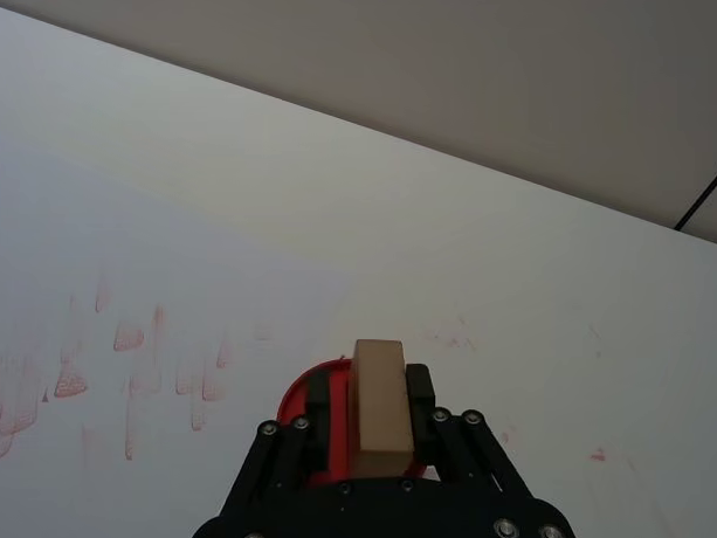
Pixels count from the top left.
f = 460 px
Estimate depth: the surface at (38,393). Answer in a sentence. Answer: The z-distance from the camera to the surface at (38,393) is 191mm.
what depth is the surface at (177,411) at
Tell me briefly. Answer: The depth of the surface at (177,411) is 197mm.
500mm — is the surface at (571,262) closer than that to the camera? Answer: yes
Quick one: depth of the surface at (604,130)? Answer in a sentence. Answer: The distance from the camera to the surface at (604,130) is 354mm.
Please tell me the depth of the surface at (490,96) as seen from the camera. Answer in a sentence. Answer: The range from the camera to the surface at (490,96) is 364mm.
Give me the depth of the surface at (314,8). Answer in a sentence. Answer: The estimated depth of the surface at (314,8) from the camera is 363mm.
In this picture, how far from the camera is the surface at (446,133)? Answer in a sentence. Answer: The photo places the surface at (446,133) at a depth of 394mm.
